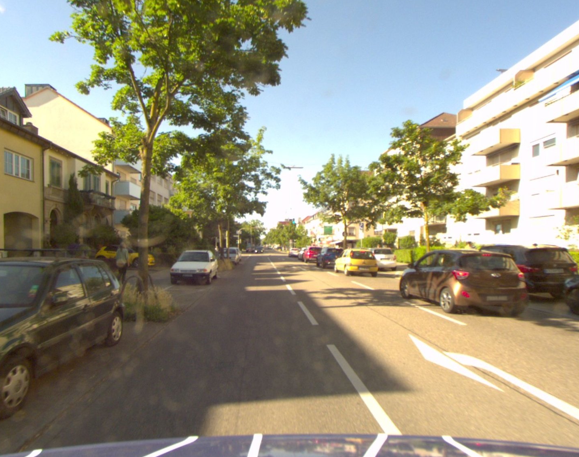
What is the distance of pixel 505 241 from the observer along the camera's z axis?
3081 cm

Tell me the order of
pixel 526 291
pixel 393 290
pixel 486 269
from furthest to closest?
pixel 393 290
pixel 486 269
pixel 526 291

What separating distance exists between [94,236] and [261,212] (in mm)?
12495

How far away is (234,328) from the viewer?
7.45 meters

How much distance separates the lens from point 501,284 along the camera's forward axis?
779 centimetres

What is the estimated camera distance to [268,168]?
25548 millimetres

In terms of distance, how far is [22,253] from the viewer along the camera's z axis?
2136cm

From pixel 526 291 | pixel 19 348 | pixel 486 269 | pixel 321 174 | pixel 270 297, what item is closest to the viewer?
pixel 19 348

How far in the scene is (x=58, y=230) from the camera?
2154 centimetres

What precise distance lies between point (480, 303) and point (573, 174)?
2237 cm

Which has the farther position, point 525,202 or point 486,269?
point 525,202

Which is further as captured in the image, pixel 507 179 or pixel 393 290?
pixel 507 179

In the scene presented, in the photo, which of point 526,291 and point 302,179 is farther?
point 302,179

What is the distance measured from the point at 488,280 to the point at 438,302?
1477 mm

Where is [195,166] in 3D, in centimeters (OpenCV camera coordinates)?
(-297, -190, 1127)

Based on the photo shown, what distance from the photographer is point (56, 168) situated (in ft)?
76.7

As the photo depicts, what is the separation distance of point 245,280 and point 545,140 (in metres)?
23.3

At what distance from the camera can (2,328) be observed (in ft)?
10.6

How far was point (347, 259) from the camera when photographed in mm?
19285

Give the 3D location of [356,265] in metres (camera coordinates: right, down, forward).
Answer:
(3.25, 1.88, 18.89)

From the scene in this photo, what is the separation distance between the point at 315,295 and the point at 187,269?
18.0 ft

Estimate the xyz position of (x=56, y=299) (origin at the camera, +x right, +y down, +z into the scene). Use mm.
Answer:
(-2911, 878, 4279)

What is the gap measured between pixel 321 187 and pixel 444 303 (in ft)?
88.2
